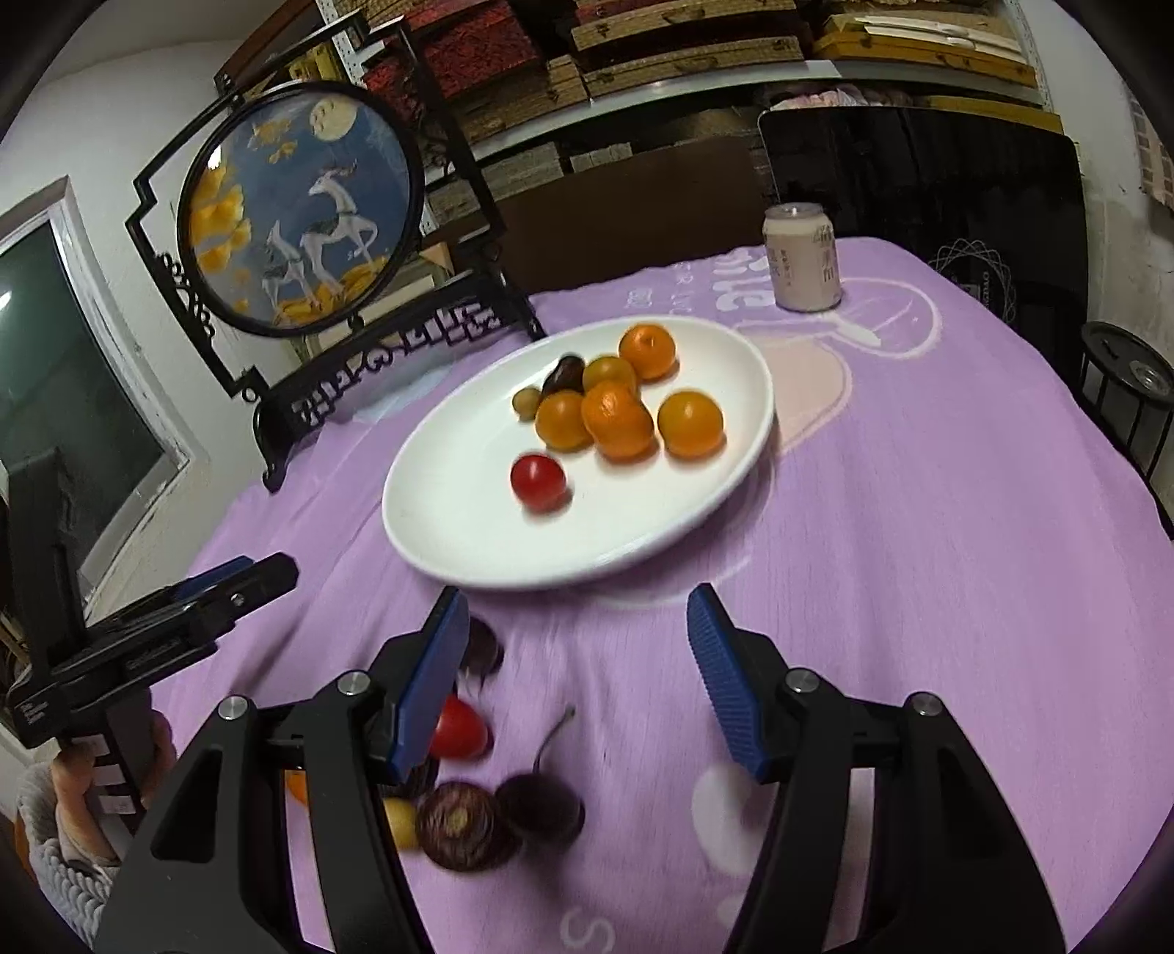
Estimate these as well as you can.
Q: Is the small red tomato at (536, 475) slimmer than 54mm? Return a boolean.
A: True
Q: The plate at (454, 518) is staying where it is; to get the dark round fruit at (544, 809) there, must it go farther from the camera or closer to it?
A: Farther
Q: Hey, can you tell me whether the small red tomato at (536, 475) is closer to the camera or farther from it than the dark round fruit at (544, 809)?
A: Farther
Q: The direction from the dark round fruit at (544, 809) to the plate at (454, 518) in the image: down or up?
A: Up
